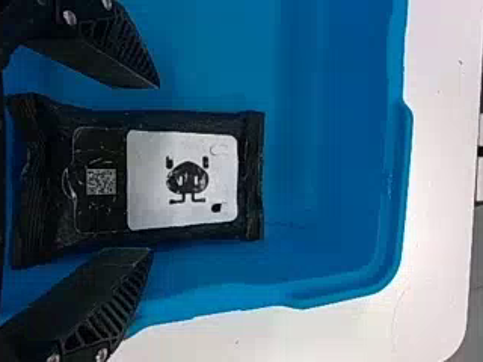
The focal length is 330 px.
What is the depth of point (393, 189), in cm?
21.2
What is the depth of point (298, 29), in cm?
25.2
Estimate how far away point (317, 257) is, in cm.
22.2
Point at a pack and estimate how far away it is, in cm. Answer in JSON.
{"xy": [61, 181], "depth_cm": 16.7}
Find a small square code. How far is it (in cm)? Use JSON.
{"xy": [100, 181], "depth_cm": 17.2}
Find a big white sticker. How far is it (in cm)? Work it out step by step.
Position in the image: (148, 204)
Edges: (127, 180), (236, 180)
Span in pixels = 236 - 127 = 109 px
Actual span ≈ 6.4 cm
Distance = focal length * actual span / span in pixels = 330 * 6.4 / 109 = 19.4 cm
